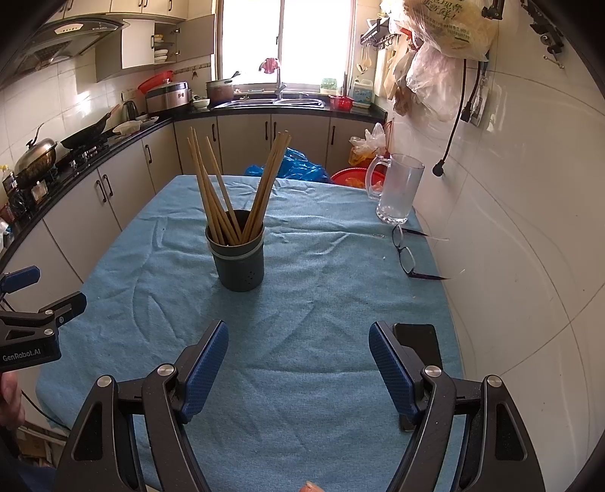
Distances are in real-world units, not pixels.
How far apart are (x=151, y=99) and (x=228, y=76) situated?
0.75m

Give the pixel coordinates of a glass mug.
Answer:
[397,189]

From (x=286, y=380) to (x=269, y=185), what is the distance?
246mm

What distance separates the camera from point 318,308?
33.9cm

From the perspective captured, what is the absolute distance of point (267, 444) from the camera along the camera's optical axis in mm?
201

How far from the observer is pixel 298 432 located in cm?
21.4

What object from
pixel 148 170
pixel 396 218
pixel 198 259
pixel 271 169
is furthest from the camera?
pixel 148 170

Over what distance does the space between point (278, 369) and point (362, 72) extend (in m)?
1.84

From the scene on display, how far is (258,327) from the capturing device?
311 mm

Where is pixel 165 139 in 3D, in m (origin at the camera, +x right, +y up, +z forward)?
(-0.899, 0.826, 1.229)

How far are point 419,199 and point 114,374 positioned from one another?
0.97 metres

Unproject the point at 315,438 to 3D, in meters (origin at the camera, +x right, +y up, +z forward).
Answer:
(0.020, -0.202, 0.209)

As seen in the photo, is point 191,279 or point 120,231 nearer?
point 191,279

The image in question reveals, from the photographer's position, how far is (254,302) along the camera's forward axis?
1.113 feet

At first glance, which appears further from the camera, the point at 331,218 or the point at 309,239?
the point at 331,218

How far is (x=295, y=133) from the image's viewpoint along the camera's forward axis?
50.99 inches

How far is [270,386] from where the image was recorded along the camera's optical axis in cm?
25.4

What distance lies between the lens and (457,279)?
48.9cm

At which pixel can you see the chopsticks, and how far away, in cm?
(223,189), 30.9 cm
